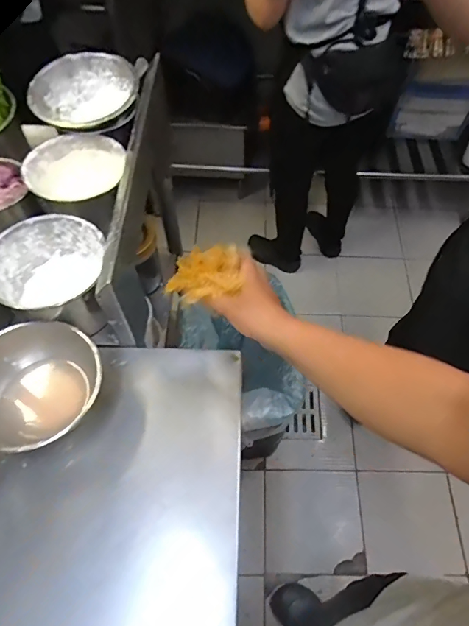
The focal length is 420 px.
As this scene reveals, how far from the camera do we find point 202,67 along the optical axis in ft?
6.210

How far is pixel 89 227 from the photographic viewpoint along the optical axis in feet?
2.048

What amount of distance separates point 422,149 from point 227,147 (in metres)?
0.847

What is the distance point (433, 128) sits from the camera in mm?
1825

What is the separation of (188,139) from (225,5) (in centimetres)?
53.7

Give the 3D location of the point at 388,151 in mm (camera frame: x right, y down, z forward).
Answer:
(654, -676, 1781)

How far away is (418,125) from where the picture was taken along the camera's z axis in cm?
181.4

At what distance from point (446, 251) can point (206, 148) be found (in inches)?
48.58

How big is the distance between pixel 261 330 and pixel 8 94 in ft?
2.088

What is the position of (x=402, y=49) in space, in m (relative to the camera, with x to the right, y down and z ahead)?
(0.558, -0.863, 1.417)

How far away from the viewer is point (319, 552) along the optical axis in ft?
4.019

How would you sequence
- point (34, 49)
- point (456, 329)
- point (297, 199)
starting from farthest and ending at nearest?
point (297, 199) → point (34, 49) → point (456, 329)

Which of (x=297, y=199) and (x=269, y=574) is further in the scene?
(x=297, y=199)

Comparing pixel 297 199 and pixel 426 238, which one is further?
pixel 426 238

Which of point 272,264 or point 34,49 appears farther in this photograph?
point 272,264

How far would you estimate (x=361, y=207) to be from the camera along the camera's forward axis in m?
1.881

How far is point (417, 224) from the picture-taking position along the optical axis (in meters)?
1.938

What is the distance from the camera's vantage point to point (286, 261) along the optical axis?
1.787 metres

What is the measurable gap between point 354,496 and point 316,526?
6.53 inches

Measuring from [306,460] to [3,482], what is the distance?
1030 mm

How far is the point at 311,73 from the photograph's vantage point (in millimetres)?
1108

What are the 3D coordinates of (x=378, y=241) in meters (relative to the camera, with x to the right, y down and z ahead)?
(0.646, -0.316, 1.857)

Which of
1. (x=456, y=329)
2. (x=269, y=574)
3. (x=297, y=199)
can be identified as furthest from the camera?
(x=297, y=199)
